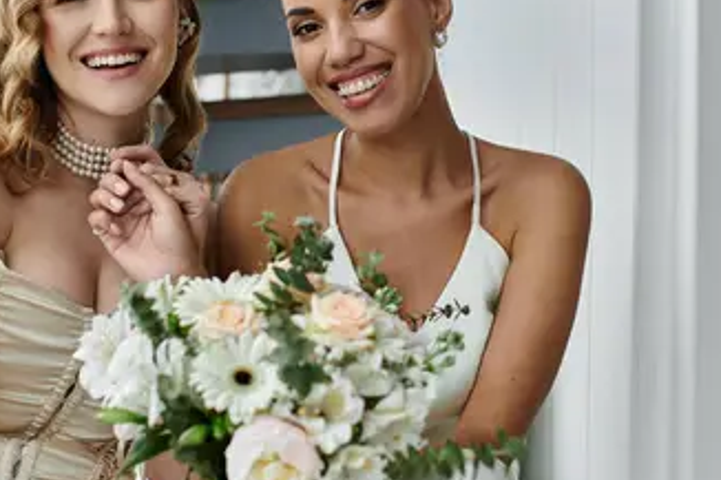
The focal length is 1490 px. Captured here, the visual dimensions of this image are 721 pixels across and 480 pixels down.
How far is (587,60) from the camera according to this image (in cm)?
279

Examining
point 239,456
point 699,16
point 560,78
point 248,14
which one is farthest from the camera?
point 248,14

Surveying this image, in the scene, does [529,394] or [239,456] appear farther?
[529,394]

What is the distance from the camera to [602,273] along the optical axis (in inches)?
109

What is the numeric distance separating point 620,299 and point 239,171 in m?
0.73

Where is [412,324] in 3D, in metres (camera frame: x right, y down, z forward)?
(0.08, 0.13, 2.32)

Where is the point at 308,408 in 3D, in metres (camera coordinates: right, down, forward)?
(-0.05, 0.17, 1.54)

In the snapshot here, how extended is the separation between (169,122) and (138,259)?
47 cm

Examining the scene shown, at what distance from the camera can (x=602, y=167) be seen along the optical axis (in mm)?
2704

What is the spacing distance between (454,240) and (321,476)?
33.2 inches

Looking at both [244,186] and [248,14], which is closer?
[244,186]

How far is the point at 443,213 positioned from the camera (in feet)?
7.80

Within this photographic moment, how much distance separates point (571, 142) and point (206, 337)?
147 cm

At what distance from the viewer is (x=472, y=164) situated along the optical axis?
2408 mm

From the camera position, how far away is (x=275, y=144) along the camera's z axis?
5.59m

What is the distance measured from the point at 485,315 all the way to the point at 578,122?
683 mm

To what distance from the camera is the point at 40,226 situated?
2.13 meters

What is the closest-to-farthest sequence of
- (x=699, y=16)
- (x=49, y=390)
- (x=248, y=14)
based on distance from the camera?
(x=49, y=390)
(x=699, y=16)
(x=248, y=14)

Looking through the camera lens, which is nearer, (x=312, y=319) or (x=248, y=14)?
(x=312, y=319)

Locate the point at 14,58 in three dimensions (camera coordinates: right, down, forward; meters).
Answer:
(-0.50, -0.26, 2.14)

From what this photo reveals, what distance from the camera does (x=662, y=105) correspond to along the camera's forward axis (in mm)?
2552

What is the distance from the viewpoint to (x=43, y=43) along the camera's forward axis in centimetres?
218

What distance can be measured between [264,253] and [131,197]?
0.28 meters
